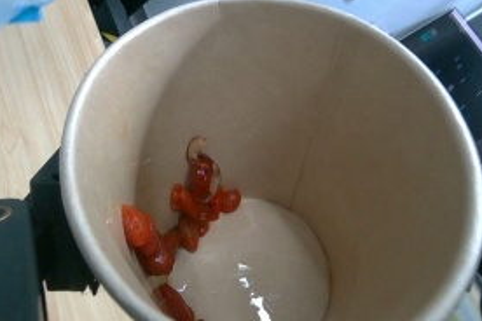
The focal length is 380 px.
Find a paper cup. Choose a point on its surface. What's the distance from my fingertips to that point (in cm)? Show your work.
Where the fingertips would meet: pixel (242, 133), depth ~ 11.2 cm
Paper cup: pixel (271, 156), depth ~ 13.7 cm
Forward = object depth - fingertip depth = 13.7 - 11.2 = 2.5 cm
Right of the fingertips ~ 1.3 cm
Down from the fingertips ~ 1.0 cm
Distance = sqrt(forward**2 + right**2 + down**2) = sqrt(2.5**2 + 1.3**2 + 1.0**2) = 3.0 cm
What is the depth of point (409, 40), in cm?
163.3
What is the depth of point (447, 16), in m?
1.569
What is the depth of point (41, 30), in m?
0.479
